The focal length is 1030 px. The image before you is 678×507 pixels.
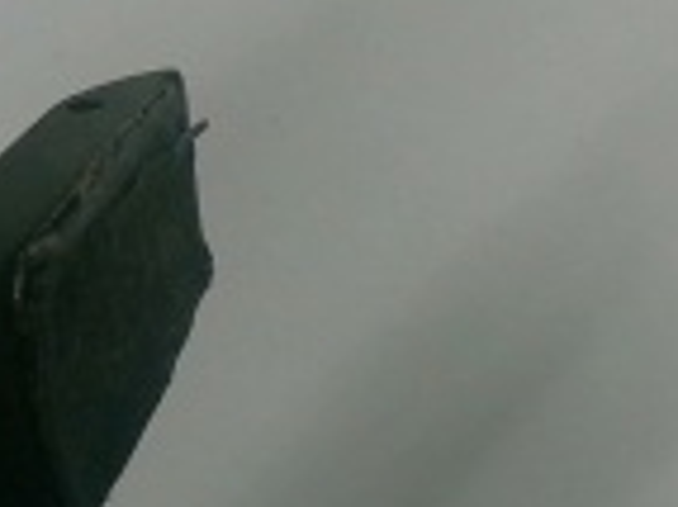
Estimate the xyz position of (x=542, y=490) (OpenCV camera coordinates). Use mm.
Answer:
(32, 36, 159)

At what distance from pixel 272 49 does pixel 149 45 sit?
21 mm

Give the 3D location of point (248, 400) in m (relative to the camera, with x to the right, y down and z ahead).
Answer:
(-0.013, 0.022, 0.164)

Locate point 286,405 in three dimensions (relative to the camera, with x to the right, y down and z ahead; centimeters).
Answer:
(-0.7, 2.3, 16.4)

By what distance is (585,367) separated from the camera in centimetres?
16.4

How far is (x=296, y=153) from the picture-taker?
0.175 metres

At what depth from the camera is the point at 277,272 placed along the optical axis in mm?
169

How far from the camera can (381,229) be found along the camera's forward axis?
6.73 inches

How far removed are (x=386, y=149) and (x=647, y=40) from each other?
0.052 m

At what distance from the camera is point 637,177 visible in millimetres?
172

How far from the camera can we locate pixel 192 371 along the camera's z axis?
0.544 ft

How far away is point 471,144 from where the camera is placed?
17.4 cm

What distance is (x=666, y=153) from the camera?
0.567 ft

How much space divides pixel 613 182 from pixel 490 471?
0.052 metres

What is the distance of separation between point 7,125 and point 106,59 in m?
0.019

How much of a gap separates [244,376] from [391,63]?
0.191 ft

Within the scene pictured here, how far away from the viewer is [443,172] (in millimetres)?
173
